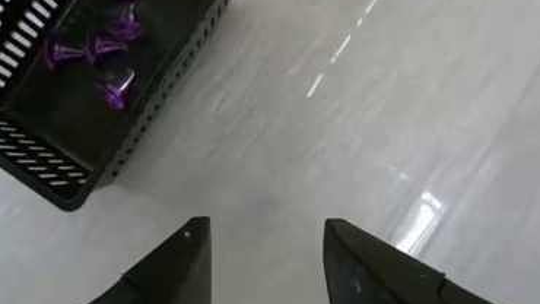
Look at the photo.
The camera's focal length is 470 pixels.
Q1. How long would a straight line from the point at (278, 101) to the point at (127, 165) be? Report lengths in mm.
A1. 91 mm

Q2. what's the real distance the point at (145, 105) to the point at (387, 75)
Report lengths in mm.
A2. 131 mm

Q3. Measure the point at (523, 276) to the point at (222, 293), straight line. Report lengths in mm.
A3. 148 mm

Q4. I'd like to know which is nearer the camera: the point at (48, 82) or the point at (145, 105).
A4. the point at (145, 105)

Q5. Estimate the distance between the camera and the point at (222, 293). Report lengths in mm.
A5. 245 mm

